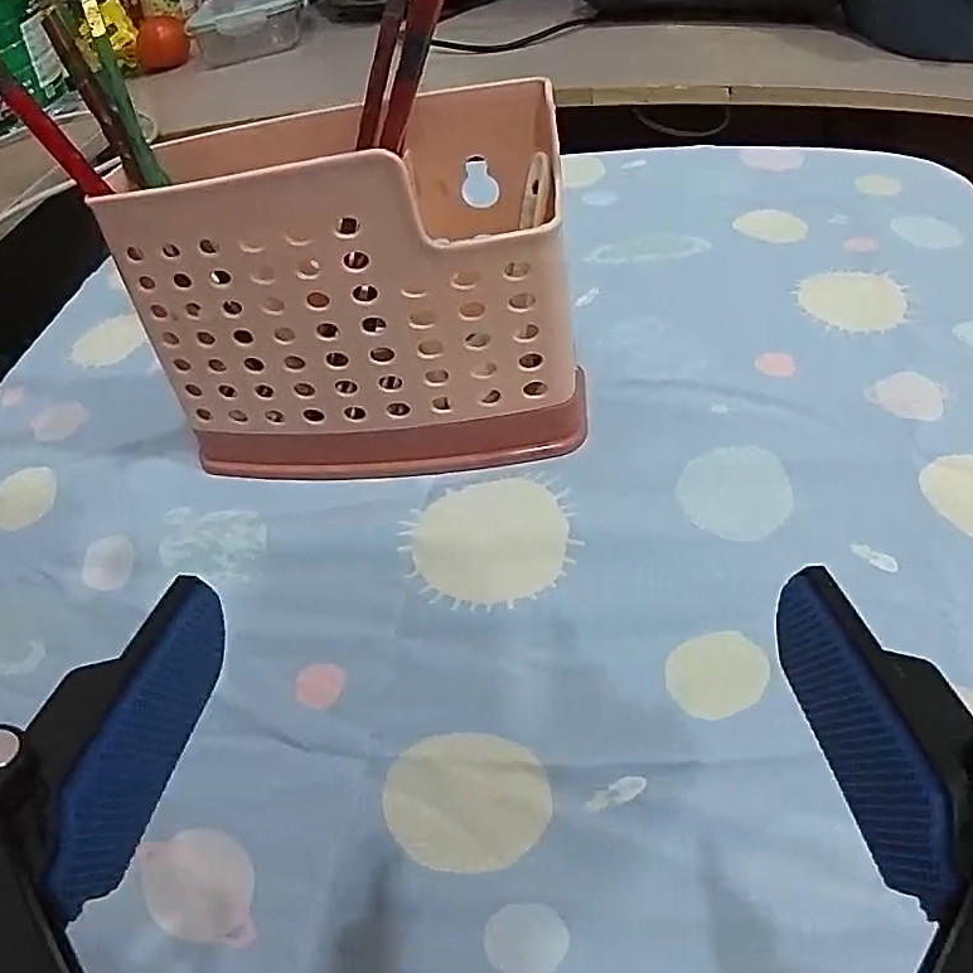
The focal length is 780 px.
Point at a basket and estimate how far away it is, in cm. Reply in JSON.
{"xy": [340, 313], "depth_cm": 29.0}
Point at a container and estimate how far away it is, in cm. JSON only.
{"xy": [248, 23], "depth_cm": 80.2}
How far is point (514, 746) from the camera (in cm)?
23.2
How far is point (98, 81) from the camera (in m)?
0.29
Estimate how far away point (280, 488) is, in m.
0.34
